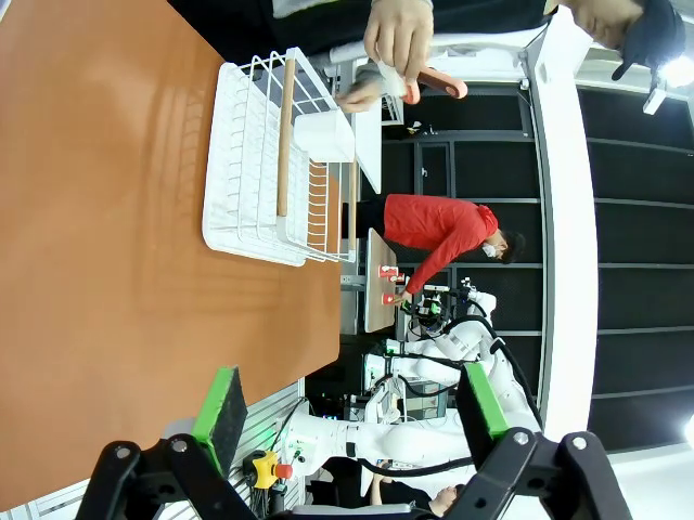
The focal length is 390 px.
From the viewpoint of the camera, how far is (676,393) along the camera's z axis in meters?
3.523

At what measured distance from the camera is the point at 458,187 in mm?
5158

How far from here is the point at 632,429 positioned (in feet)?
12.100

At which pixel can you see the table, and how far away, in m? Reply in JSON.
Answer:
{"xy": [120, 239], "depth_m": 0.384}

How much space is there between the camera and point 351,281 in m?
2.336

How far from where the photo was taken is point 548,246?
441.4 centimetres

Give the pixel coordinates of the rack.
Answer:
(272, 174)

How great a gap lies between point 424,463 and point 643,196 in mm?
4813

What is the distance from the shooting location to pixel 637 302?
3851 millimetres

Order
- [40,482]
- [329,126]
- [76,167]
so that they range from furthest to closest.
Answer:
[329,126] > [76,167] > [40,482]

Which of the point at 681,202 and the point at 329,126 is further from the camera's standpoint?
the point at 681,202

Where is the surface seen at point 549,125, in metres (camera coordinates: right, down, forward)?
(2.602, -1.807, 4.372)

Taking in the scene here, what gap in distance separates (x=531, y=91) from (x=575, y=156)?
1166 mm

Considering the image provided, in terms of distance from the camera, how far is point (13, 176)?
24.0cm

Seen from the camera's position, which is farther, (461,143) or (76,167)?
(461,143)

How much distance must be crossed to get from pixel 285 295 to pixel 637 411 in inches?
197.53

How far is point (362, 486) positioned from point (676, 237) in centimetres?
468.1

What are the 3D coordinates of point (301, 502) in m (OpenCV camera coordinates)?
(-0.153, 0.813, 1.182)

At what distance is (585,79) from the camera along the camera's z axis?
4.213 m
